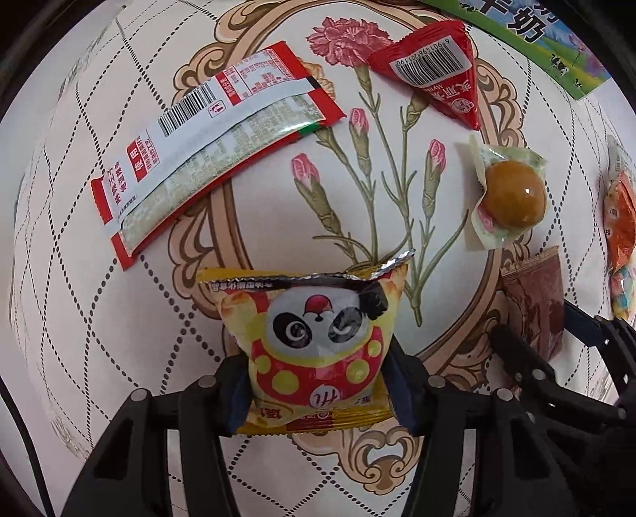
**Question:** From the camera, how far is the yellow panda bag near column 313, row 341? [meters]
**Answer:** Depth: 0.08 m.

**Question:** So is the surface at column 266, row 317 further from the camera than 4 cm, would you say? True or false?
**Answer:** true

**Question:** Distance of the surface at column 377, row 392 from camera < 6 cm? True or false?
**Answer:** false

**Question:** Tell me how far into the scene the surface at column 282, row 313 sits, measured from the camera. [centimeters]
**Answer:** 8 cm, roughly.

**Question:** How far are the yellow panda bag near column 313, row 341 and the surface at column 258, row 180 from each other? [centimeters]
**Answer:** Approximately 9 cm.

